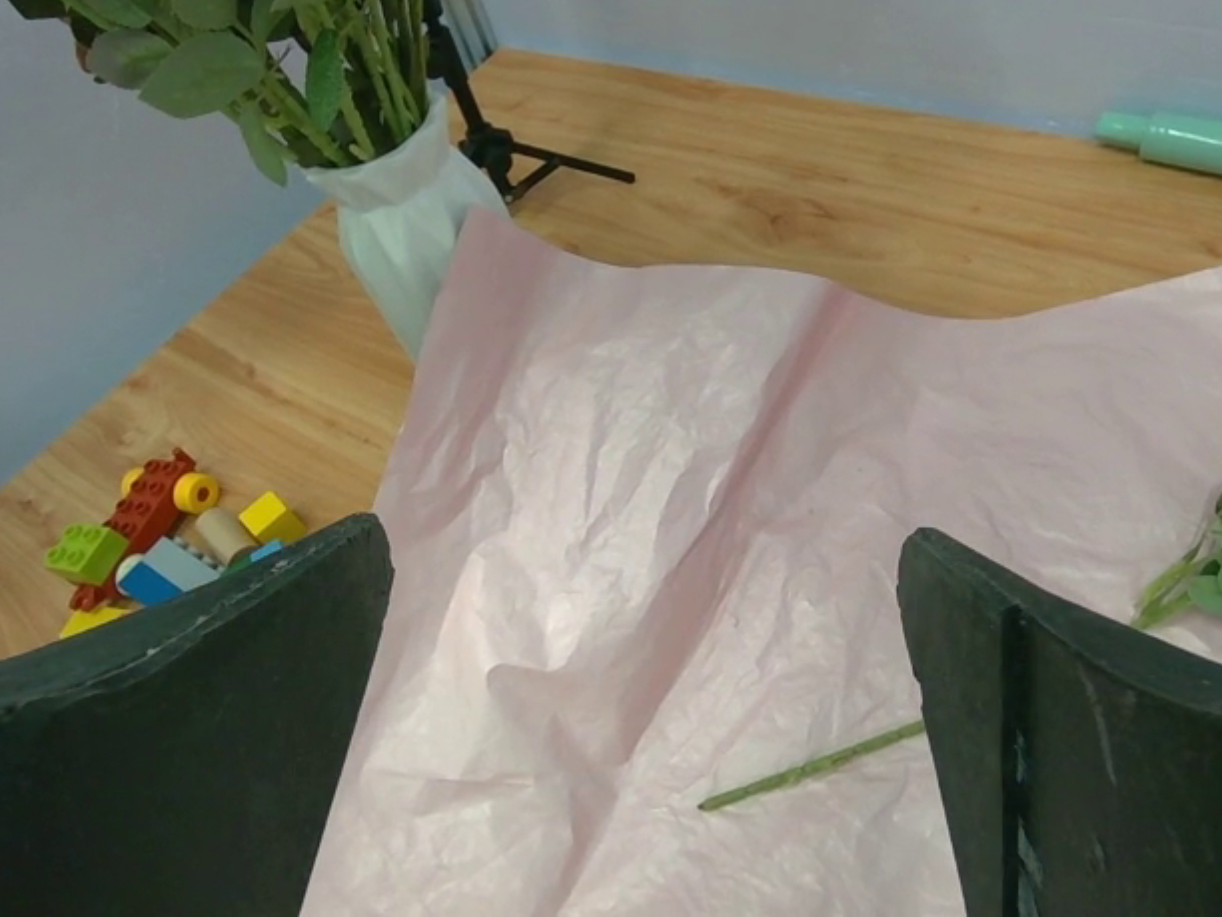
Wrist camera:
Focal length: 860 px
Compute the real length of the leaf located at 208,68.
36 mm

I'm curious how wide the leaf located at 208,68 is.
24 mm

which of the small black tripod located at 480,132 and the green rose stem located at 833,762 does the camera see from farther away
The small black tripod

